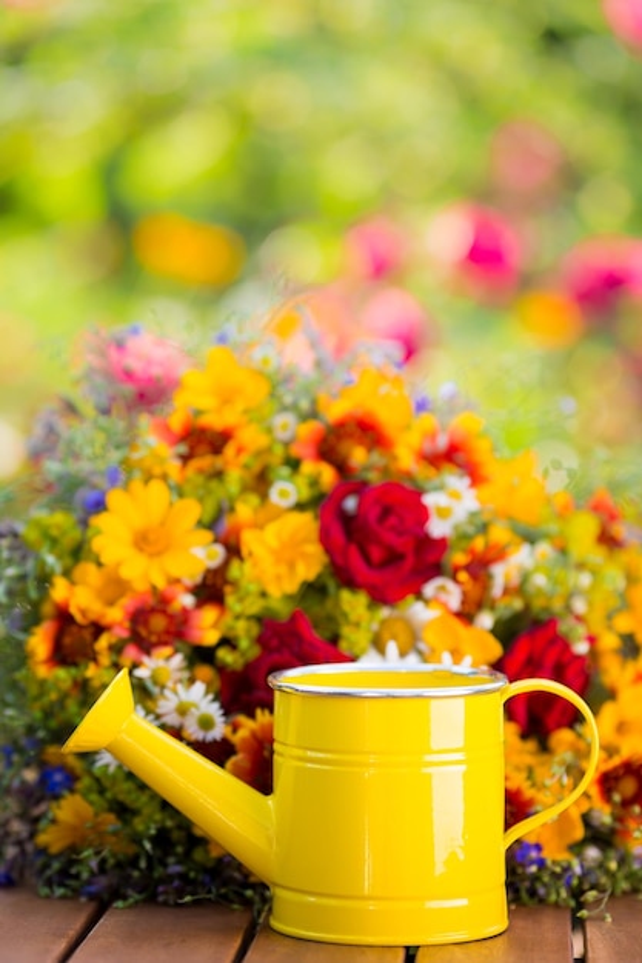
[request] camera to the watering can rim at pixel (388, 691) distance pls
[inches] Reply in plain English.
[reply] From where the picture was taken, the watering can rim at pixel (388, 691) is about 36.4 inches away.
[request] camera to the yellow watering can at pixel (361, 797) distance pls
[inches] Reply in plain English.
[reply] From where the picture was taken, the yellow watering can at pixel (361, 797) is about 36.4 inches away.
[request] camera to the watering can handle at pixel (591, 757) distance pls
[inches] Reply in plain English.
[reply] From where the picture was taken, the watering can handle at pixel (591, 757) is about 37.4 inches away.
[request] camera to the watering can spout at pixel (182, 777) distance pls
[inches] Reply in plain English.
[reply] From where the picture was taken, the watering can spout at pixel (182, 777) is about 37.6 inches away.
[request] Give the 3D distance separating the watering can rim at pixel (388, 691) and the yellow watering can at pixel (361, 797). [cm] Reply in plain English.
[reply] As the crow flies, the watering can rim at pixel (388, 691) to the yellow watering can at pixel (361, 797) is 4.5 centimeters.
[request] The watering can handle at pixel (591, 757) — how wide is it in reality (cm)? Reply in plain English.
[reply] The real-world width of the watering can handle at pixel (591, 757) is close to 4.6 centimeters.
